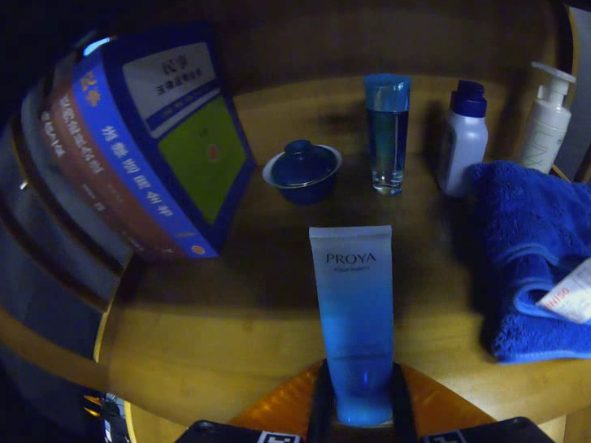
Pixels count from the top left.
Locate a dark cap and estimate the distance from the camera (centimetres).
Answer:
(469, 101), 17 cm
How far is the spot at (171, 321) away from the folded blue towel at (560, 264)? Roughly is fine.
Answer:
Best guess: 34 cm.
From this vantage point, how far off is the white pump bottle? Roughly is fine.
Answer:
Maybe 15 cm.
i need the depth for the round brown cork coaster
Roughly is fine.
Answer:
I can't spot any round brown cork coaster.
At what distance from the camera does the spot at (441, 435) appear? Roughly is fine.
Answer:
4 cm from the camera.
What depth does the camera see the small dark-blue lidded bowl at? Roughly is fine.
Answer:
Looks like 27 cm.
